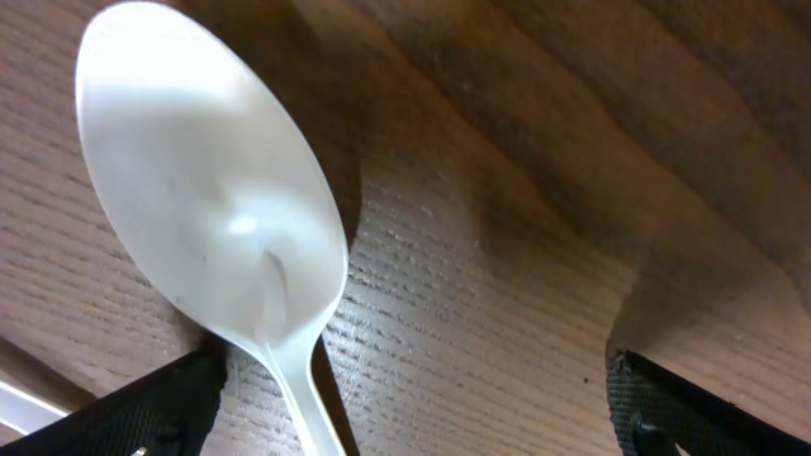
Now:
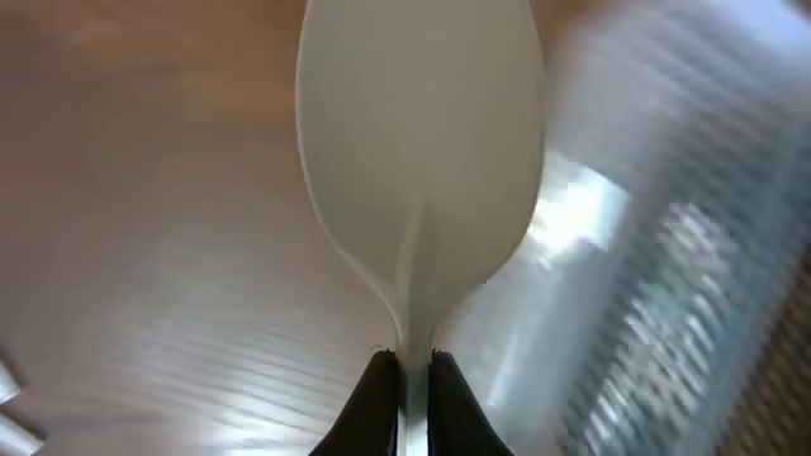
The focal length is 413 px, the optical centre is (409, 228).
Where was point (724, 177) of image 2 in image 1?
out of view
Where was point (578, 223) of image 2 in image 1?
out of view
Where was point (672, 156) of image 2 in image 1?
out of view
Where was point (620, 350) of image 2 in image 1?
out of view
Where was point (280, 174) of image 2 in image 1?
[535, 347]
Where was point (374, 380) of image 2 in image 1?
on the gripper
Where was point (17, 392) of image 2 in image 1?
out of view
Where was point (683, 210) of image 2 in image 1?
out of view
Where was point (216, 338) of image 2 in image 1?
out of view
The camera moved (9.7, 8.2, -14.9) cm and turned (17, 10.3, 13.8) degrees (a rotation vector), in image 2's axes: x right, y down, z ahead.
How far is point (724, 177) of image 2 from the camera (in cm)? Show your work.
Match in image 1: out of view, so can't triangulate
Depth by eye ~ 27.7 cm
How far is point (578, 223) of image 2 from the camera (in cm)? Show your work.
Match in image 1: out of view, so can't triangulate
Depth by eye ~ 29.6 cm
